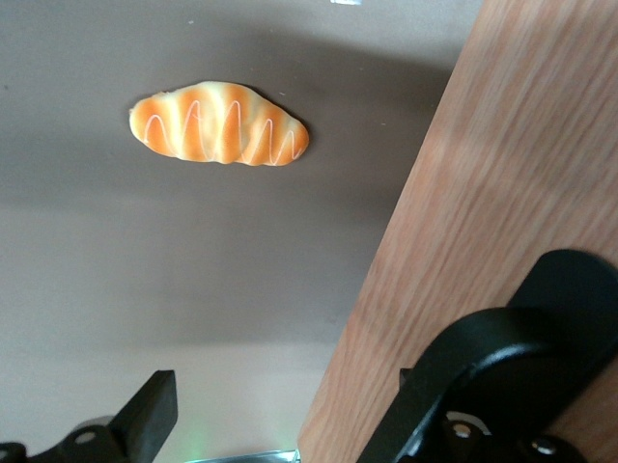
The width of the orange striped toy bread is 0.059 m.
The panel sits 0.130 m from the camera.
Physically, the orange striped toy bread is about 0.135 m in length.
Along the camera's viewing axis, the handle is 0.096 m out.
